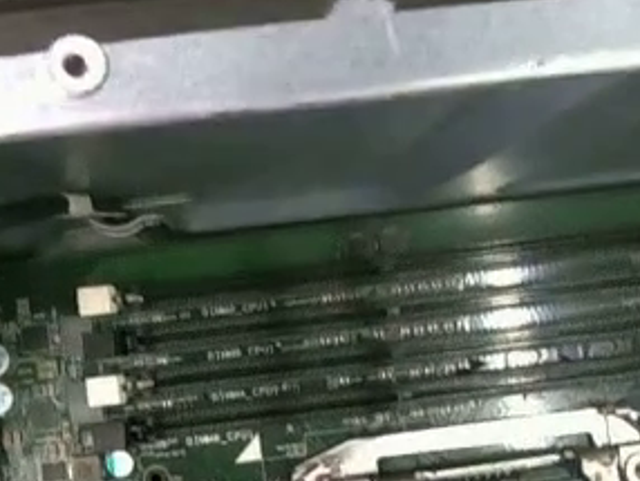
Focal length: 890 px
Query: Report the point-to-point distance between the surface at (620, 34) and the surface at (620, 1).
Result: 3 millimetres.
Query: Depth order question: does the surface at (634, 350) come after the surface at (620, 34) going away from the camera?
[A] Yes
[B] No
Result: A
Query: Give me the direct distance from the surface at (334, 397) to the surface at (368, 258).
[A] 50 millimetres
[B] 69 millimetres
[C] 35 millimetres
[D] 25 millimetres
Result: C
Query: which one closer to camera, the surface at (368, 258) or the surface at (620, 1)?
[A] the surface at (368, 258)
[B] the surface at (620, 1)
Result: B
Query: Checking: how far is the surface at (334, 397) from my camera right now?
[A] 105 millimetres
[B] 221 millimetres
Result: B
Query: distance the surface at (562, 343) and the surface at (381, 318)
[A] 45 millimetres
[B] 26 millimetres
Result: A
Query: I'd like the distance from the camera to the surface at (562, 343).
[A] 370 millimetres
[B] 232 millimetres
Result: B
